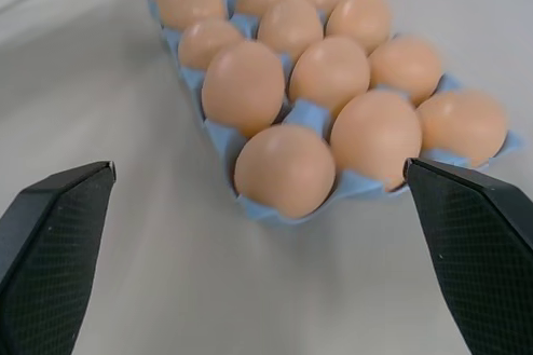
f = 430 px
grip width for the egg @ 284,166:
3.9 centimeters
